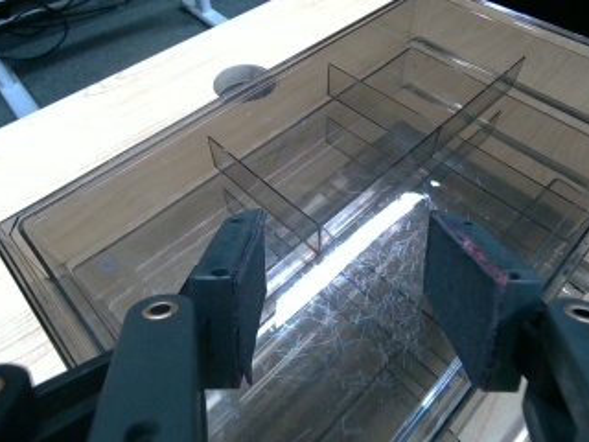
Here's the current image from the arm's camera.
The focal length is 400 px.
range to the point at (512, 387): 0.075 meters
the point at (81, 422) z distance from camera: 0.061 meters
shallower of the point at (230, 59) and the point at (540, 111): the point at (540, 111)
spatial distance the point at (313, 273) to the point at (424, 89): 0.134 meters
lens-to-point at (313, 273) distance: 0.212 meters
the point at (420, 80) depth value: 0.243 meters
